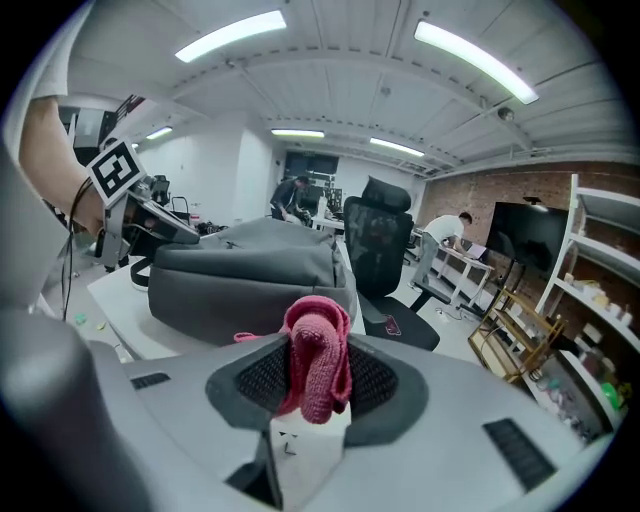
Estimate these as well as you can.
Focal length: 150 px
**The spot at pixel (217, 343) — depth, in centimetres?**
Approx. 16.1 centimetres

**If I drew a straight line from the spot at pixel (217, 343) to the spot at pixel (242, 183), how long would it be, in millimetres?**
Approx. 3717 millimetres

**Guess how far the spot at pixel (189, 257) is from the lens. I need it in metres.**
Approx. 0.155 metres

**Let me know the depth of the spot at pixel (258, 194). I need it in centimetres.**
Approx. 377.6 centimetres

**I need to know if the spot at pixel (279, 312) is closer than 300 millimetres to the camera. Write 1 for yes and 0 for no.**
1

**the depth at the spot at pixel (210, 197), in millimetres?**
Approx. 2863 millimetres

